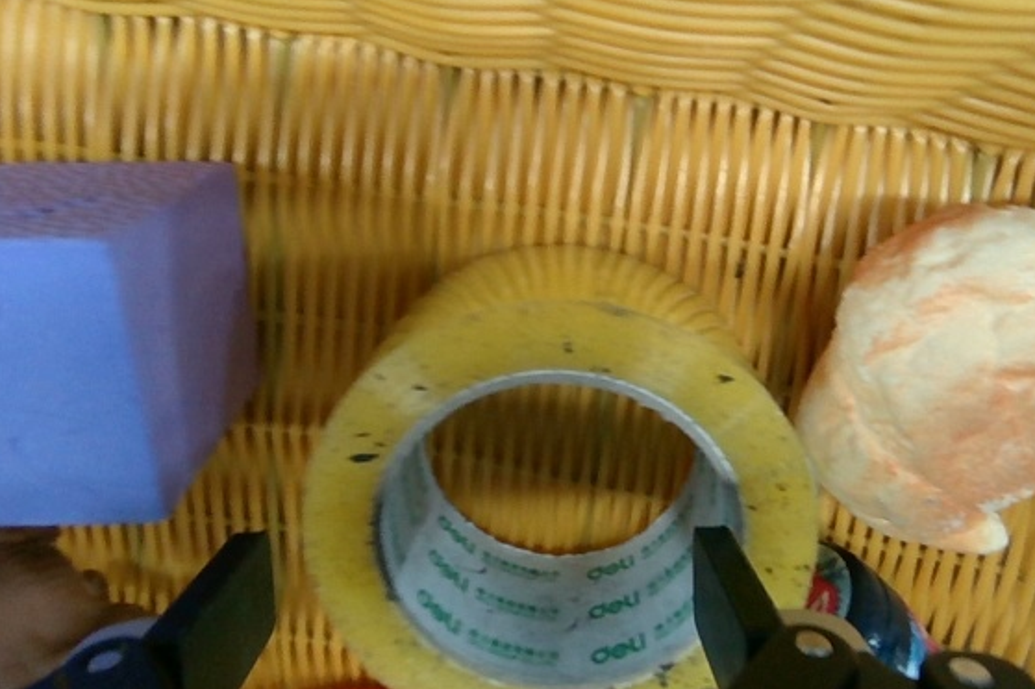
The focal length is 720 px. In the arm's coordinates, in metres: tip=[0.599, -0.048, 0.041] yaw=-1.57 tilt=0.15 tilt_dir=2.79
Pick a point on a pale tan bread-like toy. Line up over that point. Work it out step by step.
Pale tan bread-like toy: pixel (972, 389)
Where the gripper would land: (498, 456)
Offset right in the image ≈ 0.098 m
Offset up in the image ≈ 0.042 m
Image right, in the arm's axes = (cos(yaw), sin(yaw)) = (cos(-1.57), sin(-1.57)) = (0.001, -1.000)
Image up, in the arm's axes = (-sin(yaw), cos(yaw)) = (1.000, 0.001)
Move = offset right * image right + offset up * image up = 0.098 * (0.001, -1.000) + 0.042 * (1.000, 0.001) = (0.042, -0.098) m
New position = tip + move = (0.599, -0.048) + (0.042, -0.098) = (0.641, -0.146) m
Distance to move = sqrt(0.042^2 + (-0.098)^2) = 0.107 m
Lined up to begin with (within 0.02 m)? 0.107 >= 0.02, so no
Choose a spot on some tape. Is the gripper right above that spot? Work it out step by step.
Tape: pixel (547, 328)
Where the gripper would land: (498, 456)
Offset right in the image ≈ 0.014 m
Offset up in the image ≈ 0.054 m
Image right, in the arm's axes = (cos(yaw), sin(yaw)) = (cos(-1.57), sin(-1.57)) = (0.001, -1.000)
Image up, in the arm's axes = (-sin(yaw), cos(yaw)) = (1.000, 0.001)
Move = offset right * image right + offset up * image up = 0.014 * (0.001, -1.000) + 0.054 * (1.000, 0.001) = (0.054, -0.014) m
New position = tip + move = (0.599, -0.048) + (0.054, -0.014) = (0.653, -0.062) m
Distance to move = sqrt(0.054^2 + (-0.014)^2) = 0.056 m
Lined up (within 0.02 m)? 0.056 >= 0.02, so no
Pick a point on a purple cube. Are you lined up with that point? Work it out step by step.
Purple cube: pixel (86, 334)
Where the gripper would land: (498, 456)
Offset right in the image ≈ -0.069 m
Offset up in the image ≈ 0.058 m
Image right, in the arm's axes = (cos(yaw), sin(yaw)) = (cos(-1.57), sin(-1.57)) = (0.001, -1.000)
Image up, in the arm's axes = (-sin(yaw), cos(yaw)) = (1.000, 0.001)
Move = offset right * image right + offset up * image up = -0.069 * (0.001, -1.000) + 0.058 * (1.000, 0.001) = (0.058, 0.069) m
New position = tip + move = (0.599, -0.048) + (0.058, 0.069) = (0.657, 0.021) m
Distance to move = sqrt(0.058^2 + 0.069^2) = 0.090 m
Lined up (within 0.02 m)? 0.090 >= 0.02, so no
